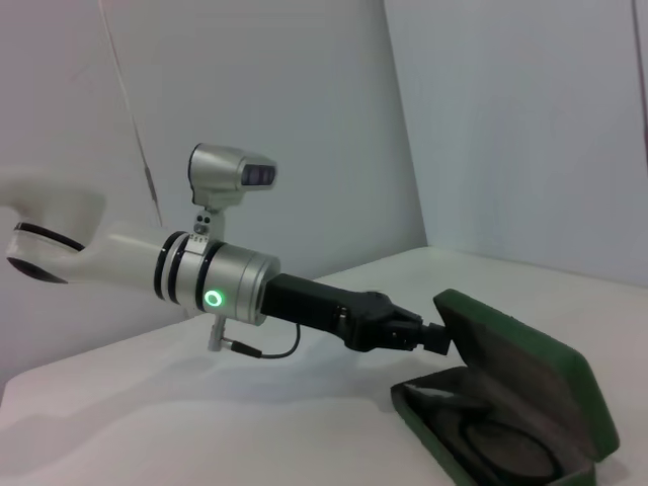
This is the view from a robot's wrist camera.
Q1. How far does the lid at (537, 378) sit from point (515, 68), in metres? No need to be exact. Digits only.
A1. 0.38

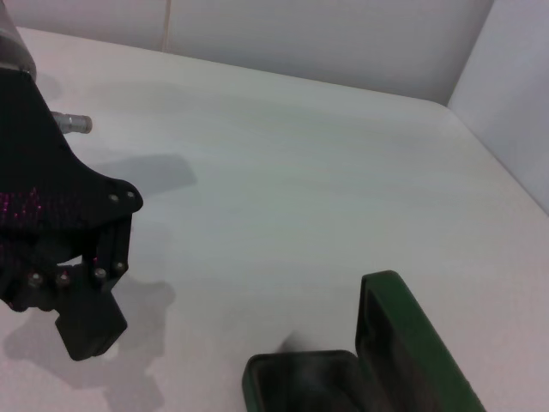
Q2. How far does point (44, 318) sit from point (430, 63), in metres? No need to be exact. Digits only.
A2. 0.61

